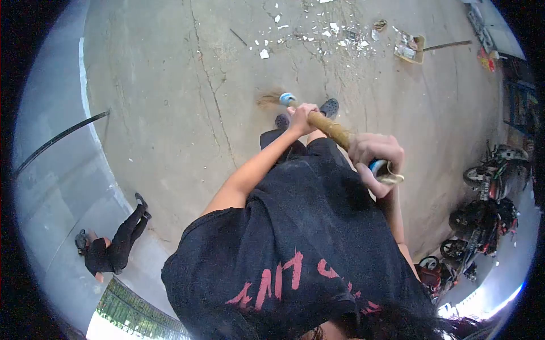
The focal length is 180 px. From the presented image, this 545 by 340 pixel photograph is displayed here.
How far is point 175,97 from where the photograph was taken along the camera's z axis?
3.760 feet

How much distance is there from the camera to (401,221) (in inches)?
10.63

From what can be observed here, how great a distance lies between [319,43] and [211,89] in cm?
82.4

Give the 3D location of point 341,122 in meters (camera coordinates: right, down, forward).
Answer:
(0.425, -0.322, 1.138)

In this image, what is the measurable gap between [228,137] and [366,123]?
1.027 meters

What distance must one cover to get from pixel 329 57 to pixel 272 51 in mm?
381

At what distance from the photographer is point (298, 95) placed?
1098mm

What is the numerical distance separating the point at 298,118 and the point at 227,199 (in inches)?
10.58

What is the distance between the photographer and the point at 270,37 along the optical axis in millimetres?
904

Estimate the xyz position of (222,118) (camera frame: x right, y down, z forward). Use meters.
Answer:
(-0.426, -0.364, 1.195)

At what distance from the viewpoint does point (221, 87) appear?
43.13 inches

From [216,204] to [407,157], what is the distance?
156.3 cm

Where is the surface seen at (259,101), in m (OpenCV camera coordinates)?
(-0.143, -0.458, 1.127)

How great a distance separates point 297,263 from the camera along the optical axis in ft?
0.460

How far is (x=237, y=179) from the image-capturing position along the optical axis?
330 millimetres

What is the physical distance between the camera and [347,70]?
975 mm

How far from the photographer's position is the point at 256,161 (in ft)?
1.173

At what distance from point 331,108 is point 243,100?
0.595 metres
